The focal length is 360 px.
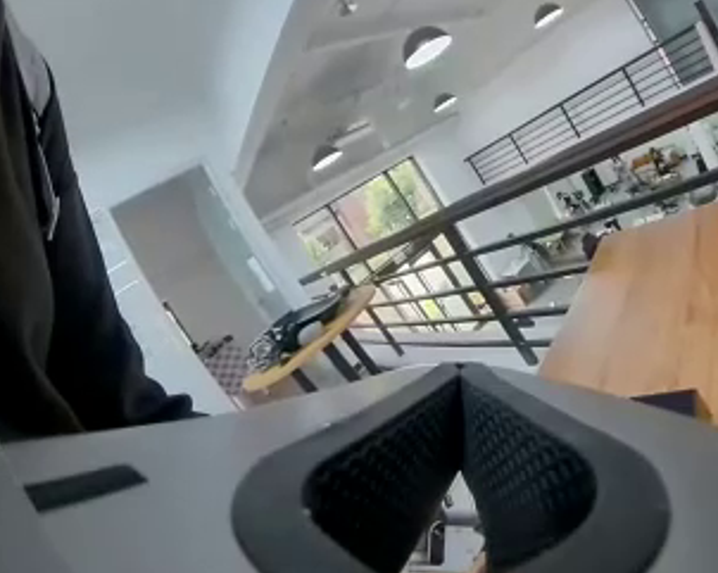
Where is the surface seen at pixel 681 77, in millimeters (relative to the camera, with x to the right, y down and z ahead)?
(4910, -3096, 3460)

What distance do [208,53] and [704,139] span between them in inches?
273.96

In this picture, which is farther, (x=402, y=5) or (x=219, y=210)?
(x=402, y=5)

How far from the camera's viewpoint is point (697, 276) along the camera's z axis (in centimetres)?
45.4

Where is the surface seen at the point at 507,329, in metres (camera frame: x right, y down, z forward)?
(0.697, 0.229, 1.659)

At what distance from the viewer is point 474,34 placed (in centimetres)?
521.7

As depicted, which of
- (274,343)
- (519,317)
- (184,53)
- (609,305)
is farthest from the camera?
(184,53)

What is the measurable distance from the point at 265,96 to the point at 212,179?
123.9 centimetres

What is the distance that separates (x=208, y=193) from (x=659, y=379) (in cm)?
370.8

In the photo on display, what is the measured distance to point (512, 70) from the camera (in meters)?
5.580

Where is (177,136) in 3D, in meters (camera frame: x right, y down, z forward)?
(-1.681, -1.230, 3.034)

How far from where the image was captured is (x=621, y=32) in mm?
3754

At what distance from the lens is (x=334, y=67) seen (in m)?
4.695

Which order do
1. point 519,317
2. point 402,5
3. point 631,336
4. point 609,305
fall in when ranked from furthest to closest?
point 402,5 → point 519,317 → point 609,305 → point 631,336

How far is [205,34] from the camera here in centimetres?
231.0

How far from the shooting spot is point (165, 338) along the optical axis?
2.934 metres

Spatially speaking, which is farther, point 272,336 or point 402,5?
point 402,5

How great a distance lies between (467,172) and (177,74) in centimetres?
624.9

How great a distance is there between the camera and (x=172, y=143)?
119.07 inches

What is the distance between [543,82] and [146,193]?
638.5cm

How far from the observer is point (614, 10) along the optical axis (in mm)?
3623

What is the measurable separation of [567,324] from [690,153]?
264.75 inches
